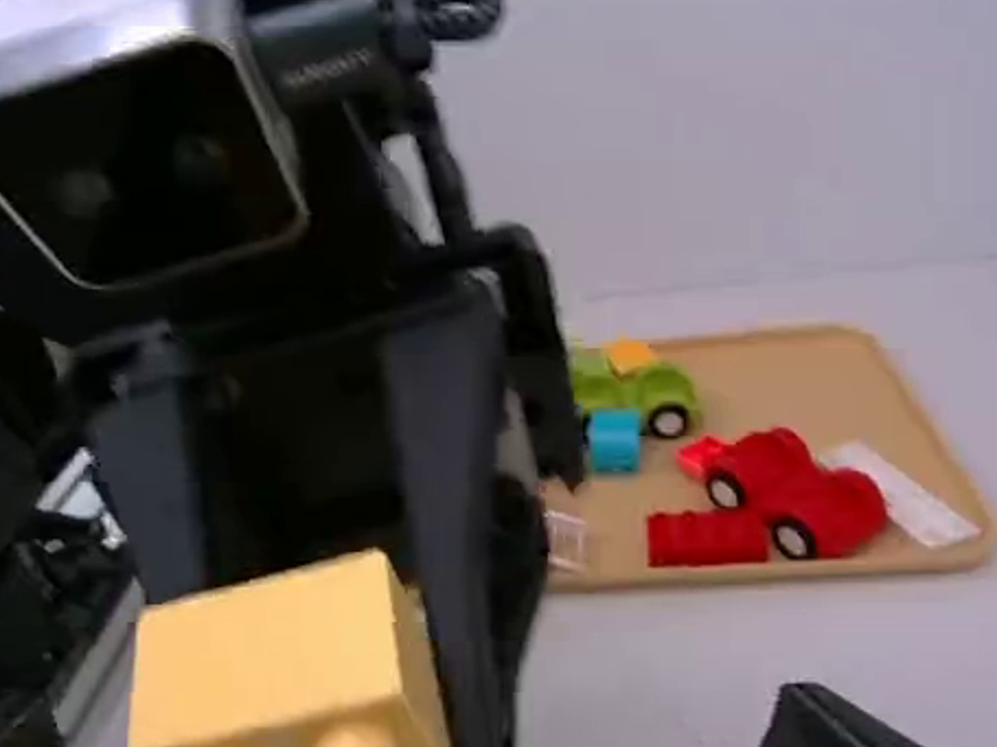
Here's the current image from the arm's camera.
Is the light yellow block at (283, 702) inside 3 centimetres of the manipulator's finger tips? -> Yes.
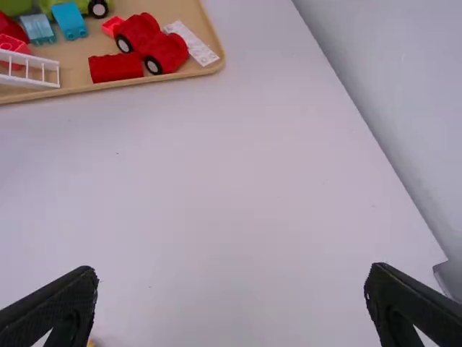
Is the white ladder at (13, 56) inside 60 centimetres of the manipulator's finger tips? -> Yes.
